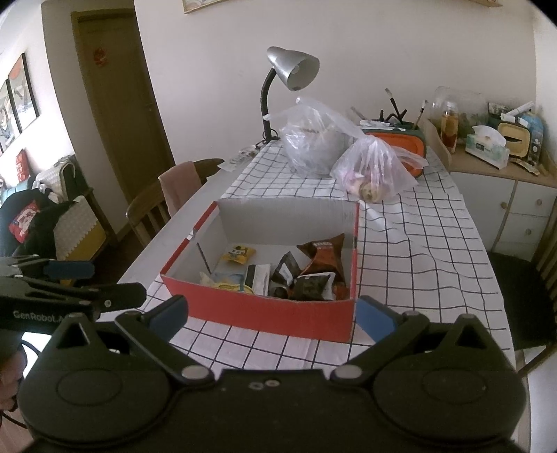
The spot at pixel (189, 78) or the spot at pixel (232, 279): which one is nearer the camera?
the spot at pixel (232, 279)
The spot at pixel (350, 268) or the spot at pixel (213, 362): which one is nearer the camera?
the spot at pixel (213, 362)
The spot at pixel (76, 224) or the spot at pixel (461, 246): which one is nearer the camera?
the spot at pixel (461, 246)
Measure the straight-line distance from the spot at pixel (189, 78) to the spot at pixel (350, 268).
113.1 centimeters
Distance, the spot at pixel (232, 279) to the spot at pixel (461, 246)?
46.3 centimeters
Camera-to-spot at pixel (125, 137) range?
204.4 centimeters
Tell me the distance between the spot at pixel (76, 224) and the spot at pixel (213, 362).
181.5 centimeters
